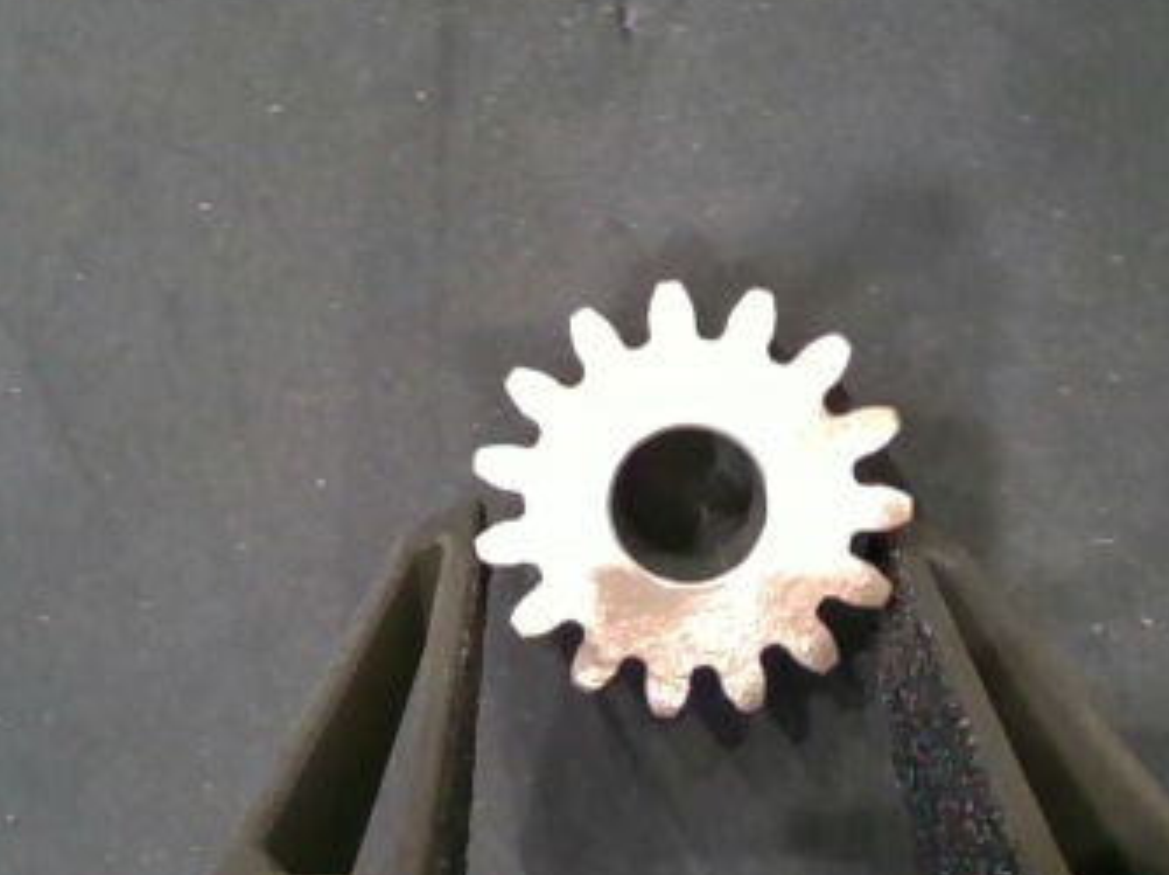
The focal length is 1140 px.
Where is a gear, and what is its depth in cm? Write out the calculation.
Location: (687, 383)
Edges: (526, 500), (908, 500)
Span in pixels = 908 - 526 = 382 px
Physical span ≈ 3.9 cm
Distance from the camera = focal length · physical span / span in pixels = 1140 · 3.9 / 382 = 11.6 cm
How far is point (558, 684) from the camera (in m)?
0.14
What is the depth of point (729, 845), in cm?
14.1
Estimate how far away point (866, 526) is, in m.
0.12
